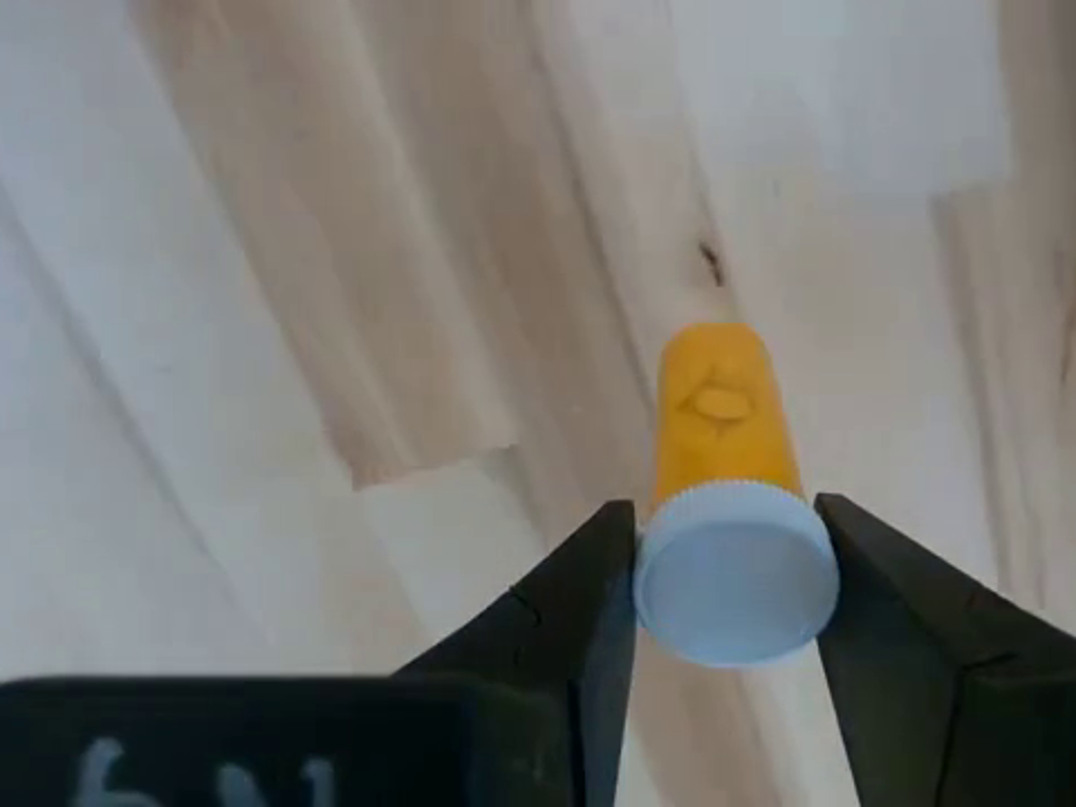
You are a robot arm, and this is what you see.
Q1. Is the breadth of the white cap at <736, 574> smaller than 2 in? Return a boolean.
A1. true

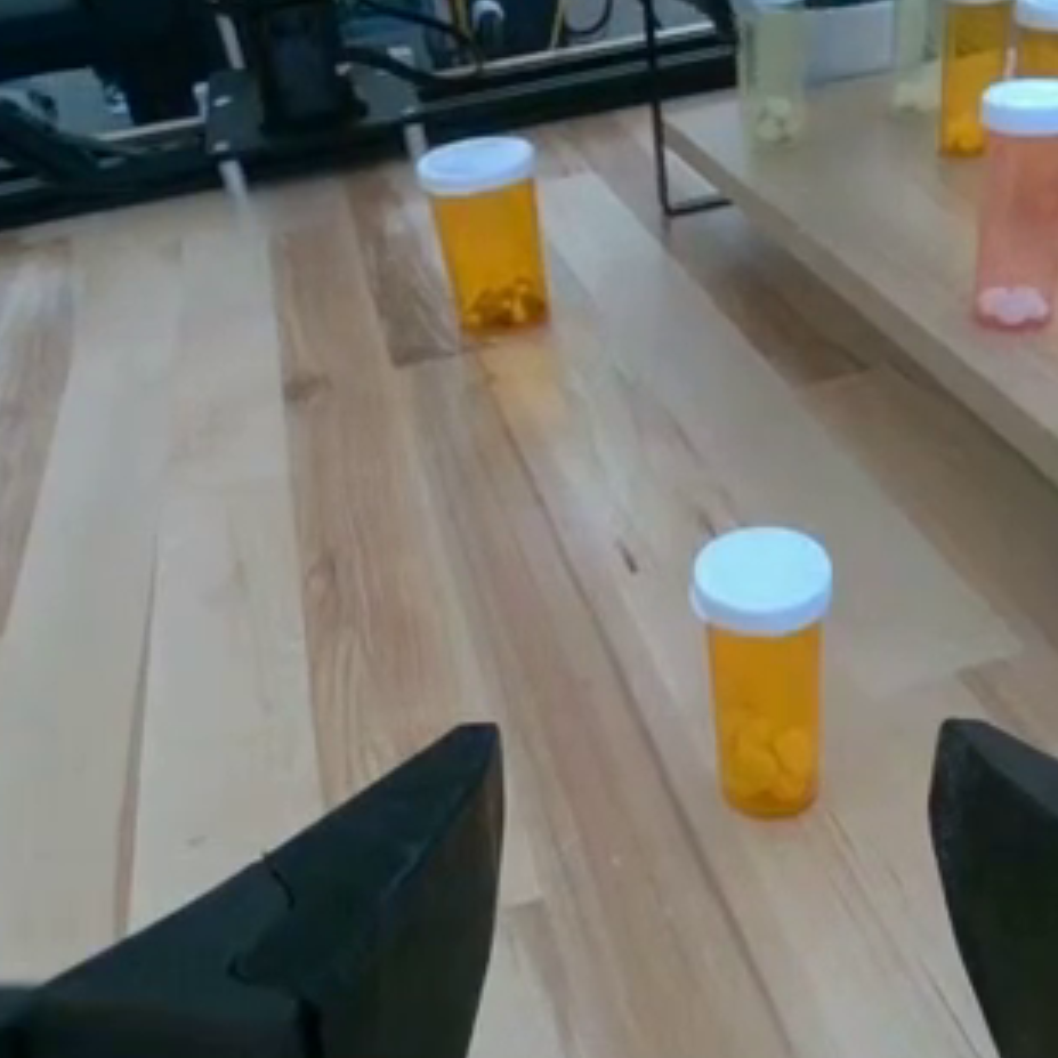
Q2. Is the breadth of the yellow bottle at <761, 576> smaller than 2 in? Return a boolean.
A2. true

